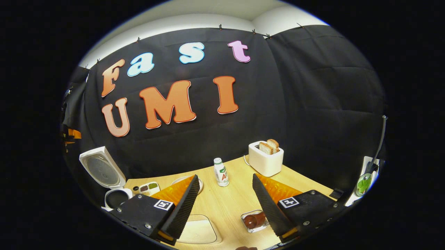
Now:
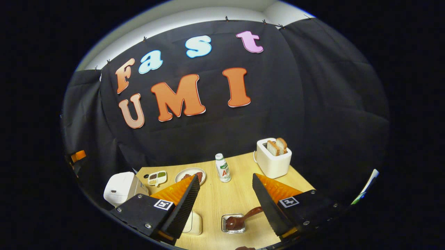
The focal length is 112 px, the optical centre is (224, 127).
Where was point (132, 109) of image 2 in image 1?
[117, 115]
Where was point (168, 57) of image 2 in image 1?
[160, 61]
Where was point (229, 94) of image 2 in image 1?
[219, 102]
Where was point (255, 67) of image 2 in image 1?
[242, 76]
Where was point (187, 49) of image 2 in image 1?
[181, 54]
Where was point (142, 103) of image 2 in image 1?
[128, 108]
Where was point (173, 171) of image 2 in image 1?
[165, 182]
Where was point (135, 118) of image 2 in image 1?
[119, 125]
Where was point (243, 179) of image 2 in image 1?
[241, 181]
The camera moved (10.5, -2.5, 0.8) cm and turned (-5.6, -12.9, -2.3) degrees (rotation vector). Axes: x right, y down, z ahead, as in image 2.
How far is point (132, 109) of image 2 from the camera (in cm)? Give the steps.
Same point in image 1: (117, 115)
Lens distortion: too large to triangulate
Depth ≈ 69.0 cm
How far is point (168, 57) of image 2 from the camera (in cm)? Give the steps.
Same point in image 1: (160, 61)
Lens distortion: too large to triangulate
Depth ≈ 58.4 cm
